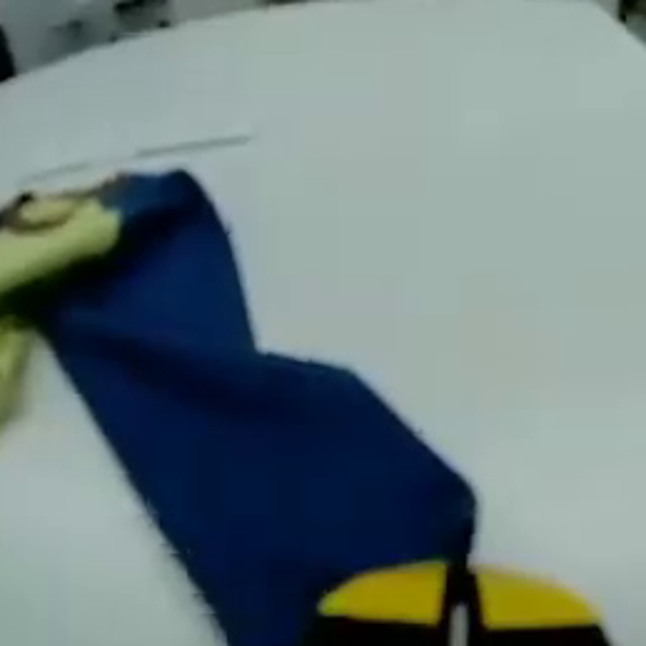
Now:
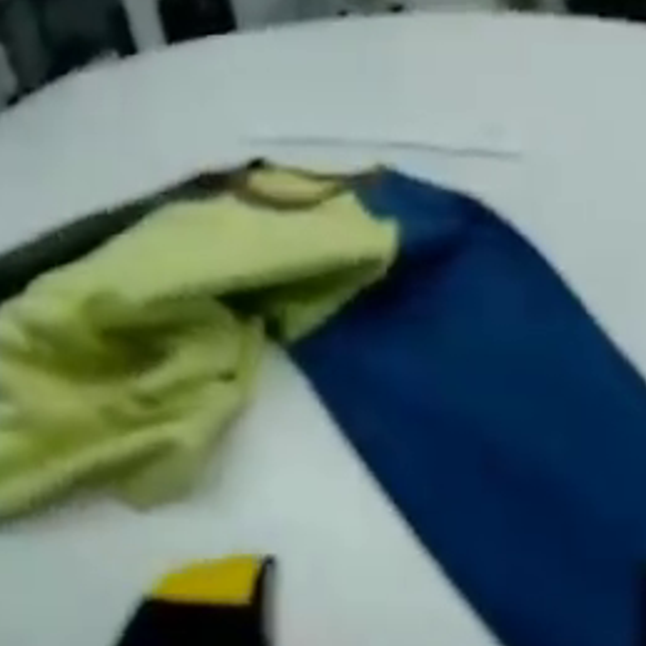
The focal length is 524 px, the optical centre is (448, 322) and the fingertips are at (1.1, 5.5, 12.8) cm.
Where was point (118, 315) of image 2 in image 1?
out of view
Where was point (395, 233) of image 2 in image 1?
[117, 222]
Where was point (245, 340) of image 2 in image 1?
[15, 340]
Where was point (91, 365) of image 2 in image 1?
out of view
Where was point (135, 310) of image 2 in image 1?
out of view
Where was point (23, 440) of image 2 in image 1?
out of view
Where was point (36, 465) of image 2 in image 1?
out of view
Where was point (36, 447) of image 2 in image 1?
out of view
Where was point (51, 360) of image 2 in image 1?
out of view
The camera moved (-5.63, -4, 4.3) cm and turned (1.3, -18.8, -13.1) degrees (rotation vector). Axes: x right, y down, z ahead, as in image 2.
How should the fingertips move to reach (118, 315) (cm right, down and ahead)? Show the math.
Same point in image 1: out of view, so can't triangulate
Depth by eye ≈ 22.1 cm
Right of the camera ≈ -16.2 cm
Down from the camera ≈ -0.4 cm
Offset = (right, down, depth) − fingertips = (-16.2, -0.4, 22.1) − (1.1, 5.5, 12.8) = (-17.3, -5.9, 9.3) cm
Between the fingers? no
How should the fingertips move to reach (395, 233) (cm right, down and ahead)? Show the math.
Same point in image 1: (117, 222)
Lens distortion: too large to triangulate
Depth by eye ≈ 28.1 cm
Right of the camera = (x − centre x) × depth / focal length = (395 − 448) × 28.1 / 524 = -2.8 cm
Down from the camera = (y − centre y) × depth / focal length = (233 − 322) × 28.1 / 524 = -4.8 cm
Offset = (right, down, depth) − fingertips = (-2.8, -4.8, 28.1) − (1.1, 5.5, 12.8) = (-3.9, -10.3, 15.3) cm
Between the fingers? no
